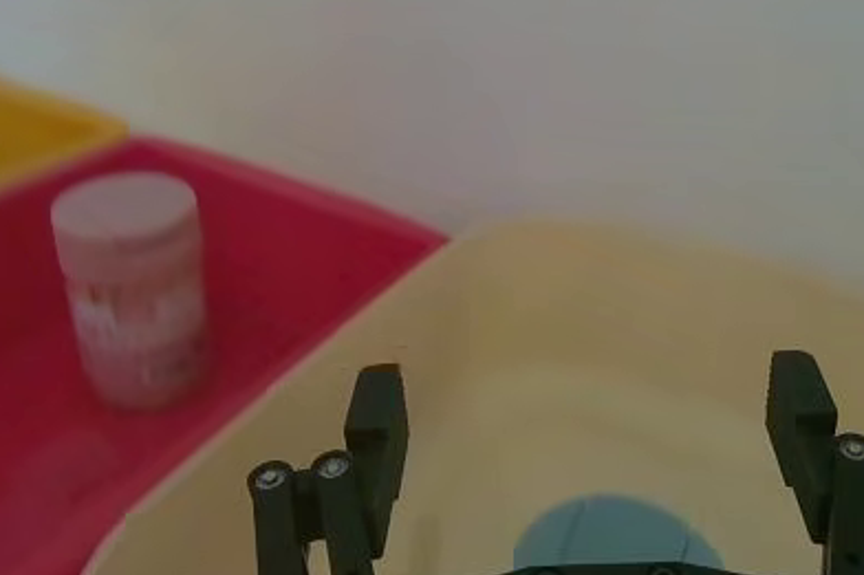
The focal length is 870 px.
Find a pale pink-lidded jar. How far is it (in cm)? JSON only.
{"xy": [124, 228], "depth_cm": 30.6}
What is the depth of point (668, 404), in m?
0.36
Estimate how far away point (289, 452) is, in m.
0.25
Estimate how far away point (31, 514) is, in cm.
29.6
